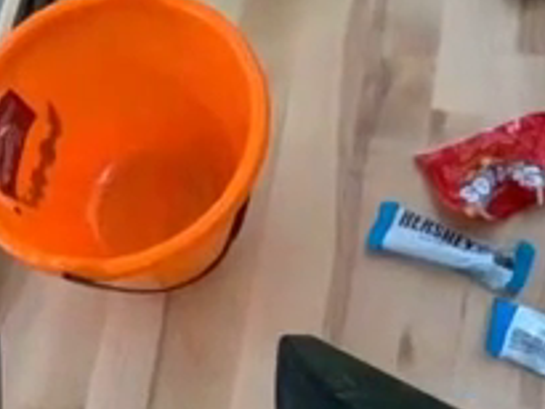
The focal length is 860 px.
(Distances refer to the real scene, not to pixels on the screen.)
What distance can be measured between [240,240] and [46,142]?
5.38 inches

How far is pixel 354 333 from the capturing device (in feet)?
1.734

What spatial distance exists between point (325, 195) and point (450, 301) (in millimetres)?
97

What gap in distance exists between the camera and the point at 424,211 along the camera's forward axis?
1.816 ft

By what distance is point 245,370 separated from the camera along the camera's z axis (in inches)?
20.64

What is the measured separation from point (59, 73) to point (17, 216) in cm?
9.1

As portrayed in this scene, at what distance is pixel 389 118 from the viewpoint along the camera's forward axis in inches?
22.75

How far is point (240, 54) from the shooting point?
17.54 inches

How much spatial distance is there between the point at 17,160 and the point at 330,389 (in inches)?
17.09

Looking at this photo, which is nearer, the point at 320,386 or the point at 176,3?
the point at 320,386

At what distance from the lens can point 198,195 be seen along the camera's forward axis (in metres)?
0.558

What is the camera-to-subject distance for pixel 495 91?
579mm

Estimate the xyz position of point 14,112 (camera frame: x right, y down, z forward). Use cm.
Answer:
(-15.0, -5.4, 48.7)

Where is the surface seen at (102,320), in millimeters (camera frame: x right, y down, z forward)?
(-108, 74, 540)

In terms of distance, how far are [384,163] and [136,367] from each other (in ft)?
0.654

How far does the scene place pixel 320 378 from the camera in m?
0.095

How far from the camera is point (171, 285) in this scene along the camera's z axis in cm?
50.6

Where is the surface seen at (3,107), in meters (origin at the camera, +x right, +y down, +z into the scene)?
(-0.153, -0.056, 0.475)

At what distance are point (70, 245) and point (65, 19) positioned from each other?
0.446 ft
